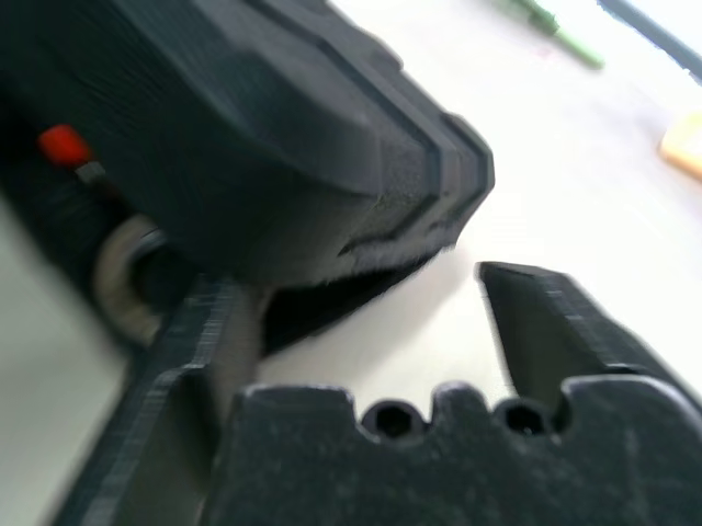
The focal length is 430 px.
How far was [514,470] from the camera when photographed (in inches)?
2.00

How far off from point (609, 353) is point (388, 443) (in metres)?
0.038

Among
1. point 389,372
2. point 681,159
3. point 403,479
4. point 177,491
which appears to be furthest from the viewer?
point 681,159

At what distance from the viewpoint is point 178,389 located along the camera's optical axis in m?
0.068

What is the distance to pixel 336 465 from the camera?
0.051 m

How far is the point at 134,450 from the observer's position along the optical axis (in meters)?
0.060

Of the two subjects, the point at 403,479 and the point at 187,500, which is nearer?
the point at 403,479

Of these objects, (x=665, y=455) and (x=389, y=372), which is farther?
(x=389, y=372)

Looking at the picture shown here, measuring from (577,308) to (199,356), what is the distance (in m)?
0.064

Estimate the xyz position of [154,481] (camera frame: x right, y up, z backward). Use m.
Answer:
(-0.029, -0.033, -0.063)

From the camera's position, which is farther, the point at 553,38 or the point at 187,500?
the point at 553,38

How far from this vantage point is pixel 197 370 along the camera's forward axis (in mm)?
68

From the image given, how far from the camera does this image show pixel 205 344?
6.9 centimetres

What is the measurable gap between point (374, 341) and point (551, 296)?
3.15 inches

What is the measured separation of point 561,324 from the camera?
0.074 meters

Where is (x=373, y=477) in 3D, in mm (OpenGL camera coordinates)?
(3, -25, -50)

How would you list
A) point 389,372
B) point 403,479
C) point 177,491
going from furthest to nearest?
point 389,372 > point 177,491 > point 403,479

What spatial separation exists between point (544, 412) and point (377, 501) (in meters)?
0.029

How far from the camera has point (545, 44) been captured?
40.6cm

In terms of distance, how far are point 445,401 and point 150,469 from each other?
4.4cm

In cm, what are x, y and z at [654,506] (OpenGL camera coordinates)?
(3.3, -2.7, -4.7)

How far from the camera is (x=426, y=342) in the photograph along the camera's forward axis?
0.523ft

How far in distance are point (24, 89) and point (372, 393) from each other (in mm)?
122
